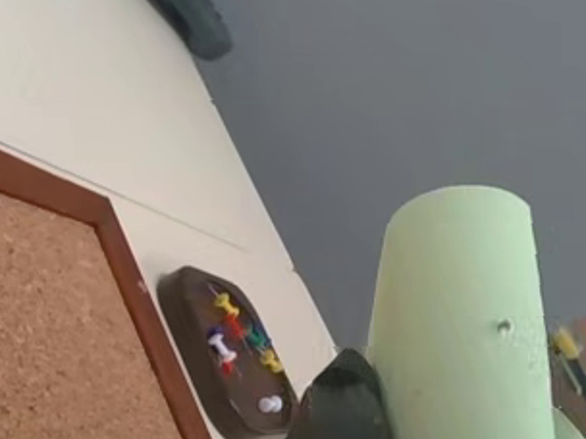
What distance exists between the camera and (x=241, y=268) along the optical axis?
19.63 inches

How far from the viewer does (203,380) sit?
326mm

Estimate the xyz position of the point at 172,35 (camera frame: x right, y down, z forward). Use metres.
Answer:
(-0.106, -0.160, 0.696)

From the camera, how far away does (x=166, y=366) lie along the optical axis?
11.14 inches

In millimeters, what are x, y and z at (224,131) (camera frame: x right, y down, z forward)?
(-60, -75, 684)

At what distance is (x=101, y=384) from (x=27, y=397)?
0.127 feet

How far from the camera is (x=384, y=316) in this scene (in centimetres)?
8.9

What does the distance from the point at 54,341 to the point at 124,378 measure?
34 mm

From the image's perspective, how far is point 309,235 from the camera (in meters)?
0.700

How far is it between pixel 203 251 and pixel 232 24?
0.364 m

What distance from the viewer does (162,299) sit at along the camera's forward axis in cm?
34.3

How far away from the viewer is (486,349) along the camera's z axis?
0.076 m

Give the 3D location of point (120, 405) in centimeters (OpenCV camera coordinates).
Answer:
(-5.5, 6.0, 23.8)

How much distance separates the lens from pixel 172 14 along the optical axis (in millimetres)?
703

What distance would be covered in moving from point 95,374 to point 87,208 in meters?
0.082

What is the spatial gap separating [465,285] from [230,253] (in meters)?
0.414

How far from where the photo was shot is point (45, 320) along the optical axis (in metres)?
0.227
